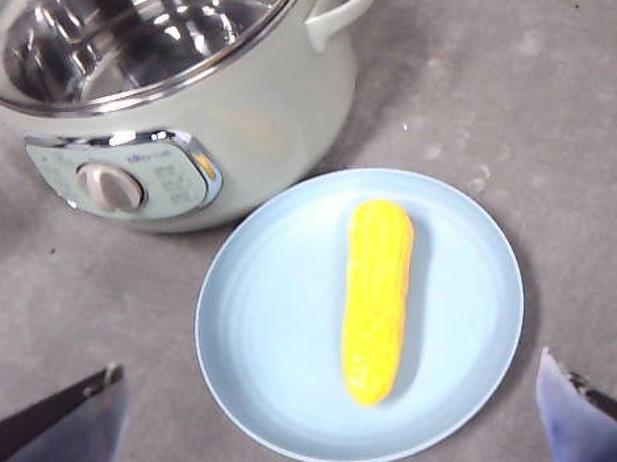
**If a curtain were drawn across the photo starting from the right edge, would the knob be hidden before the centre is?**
No.

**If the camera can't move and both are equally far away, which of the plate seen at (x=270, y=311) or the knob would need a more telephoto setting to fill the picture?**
The knob.

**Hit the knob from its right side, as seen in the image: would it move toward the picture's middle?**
No.

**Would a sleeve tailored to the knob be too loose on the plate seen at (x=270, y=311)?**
No.

